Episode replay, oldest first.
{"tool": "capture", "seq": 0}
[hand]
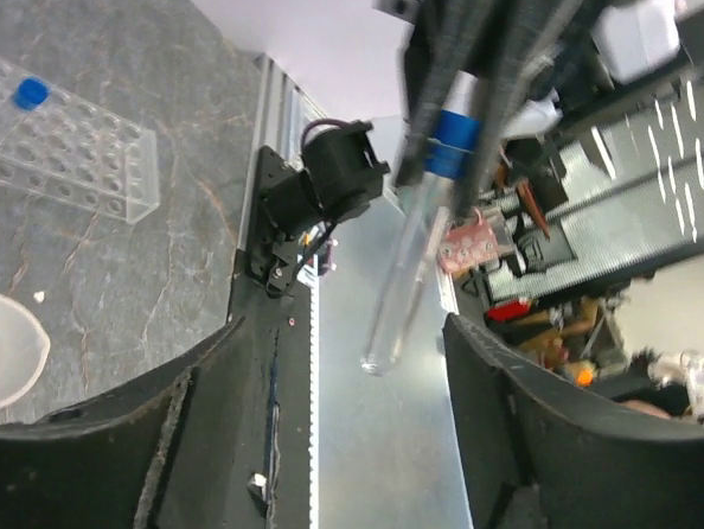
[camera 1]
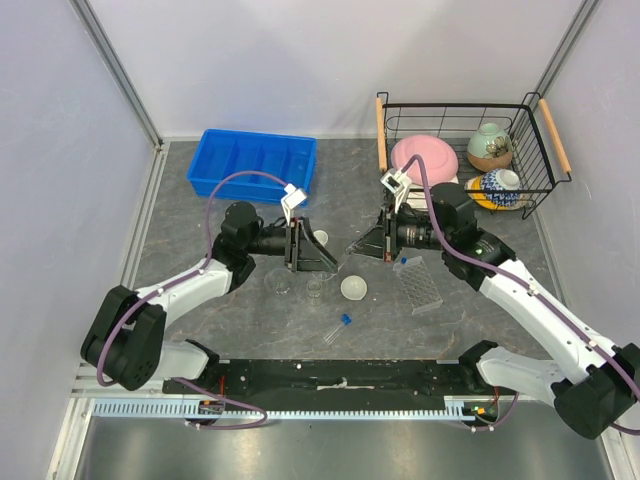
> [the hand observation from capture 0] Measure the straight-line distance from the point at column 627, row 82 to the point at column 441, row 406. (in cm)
50.9 centimeters
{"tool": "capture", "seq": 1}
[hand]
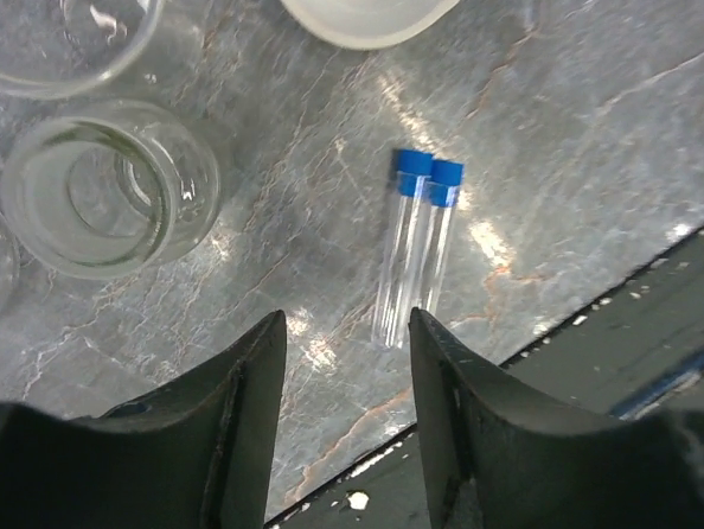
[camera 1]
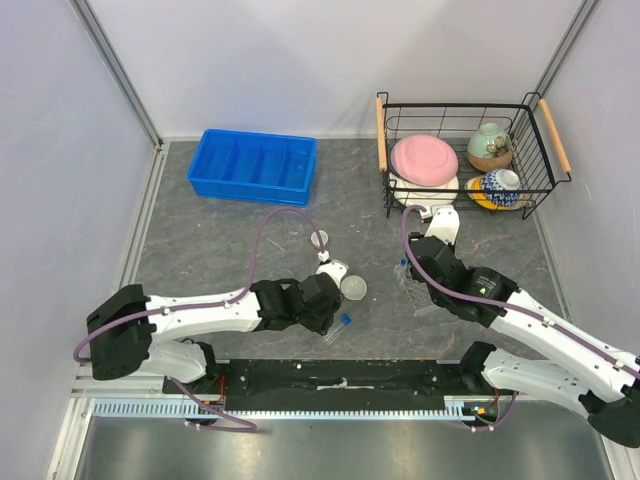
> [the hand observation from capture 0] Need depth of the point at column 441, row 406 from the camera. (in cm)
73.2 centimeters
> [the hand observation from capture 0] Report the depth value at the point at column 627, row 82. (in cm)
43.4 centimeters
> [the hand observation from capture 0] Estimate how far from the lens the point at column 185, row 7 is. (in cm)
57.3 centimeters
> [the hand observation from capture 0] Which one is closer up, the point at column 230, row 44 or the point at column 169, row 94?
the point at column 169, row 94
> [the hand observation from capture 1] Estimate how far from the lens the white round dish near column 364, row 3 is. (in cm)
15.1 centimeters
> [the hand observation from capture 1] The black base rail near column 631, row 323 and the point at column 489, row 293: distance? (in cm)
7.4 centimeters
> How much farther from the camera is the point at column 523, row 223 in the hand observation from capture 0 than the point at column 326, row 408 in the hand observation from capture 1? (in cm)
395.7 centimeters
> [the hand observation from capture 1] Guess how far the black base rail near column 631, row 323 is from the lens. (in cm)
21.7 centimeters
